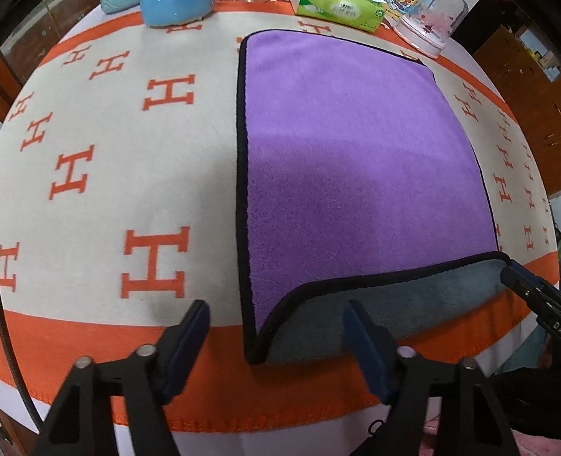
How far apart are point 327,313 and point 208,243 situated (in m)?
0.083

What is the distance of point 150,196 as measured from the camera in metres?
0.141

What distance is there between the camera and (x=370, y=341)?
8.1 centimetres

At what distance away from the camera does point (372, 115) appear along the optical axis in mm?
191

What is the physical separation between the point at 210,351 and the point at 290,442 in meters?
0.091

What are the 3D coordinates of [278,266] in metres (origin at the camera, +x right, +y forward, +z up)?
(-0.001, 0.140, -0.023)

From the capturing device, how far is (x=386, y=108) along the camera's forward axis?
7.84 inches

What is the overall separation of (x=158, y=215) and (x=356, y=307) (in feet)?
0.424

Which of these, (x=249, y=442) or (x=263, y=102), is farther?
(x=263, y=102)

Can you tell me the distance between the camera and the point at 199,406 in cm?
11.2

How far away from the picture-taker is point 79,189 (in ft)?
0.431

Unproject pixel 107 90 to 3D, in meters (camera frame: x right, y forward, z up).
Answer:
(-0.170, 0.158, 0.142)

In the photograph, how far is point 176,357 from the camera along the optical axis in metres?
0.071

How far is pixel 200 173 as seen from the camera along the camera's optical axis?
5.98 inches

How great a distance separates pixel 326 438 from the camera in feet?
0.388

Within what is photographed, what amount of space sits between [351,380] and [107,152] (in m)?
0.250

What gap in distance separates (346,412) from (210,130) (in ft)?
0.756

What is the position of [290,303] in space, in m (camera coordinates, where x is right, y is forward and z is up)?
(0.005, 0.120, -0.040)

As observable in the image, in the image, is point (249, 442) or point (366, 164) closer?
point (249, 442)

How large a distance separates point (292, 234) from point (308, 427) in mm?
136
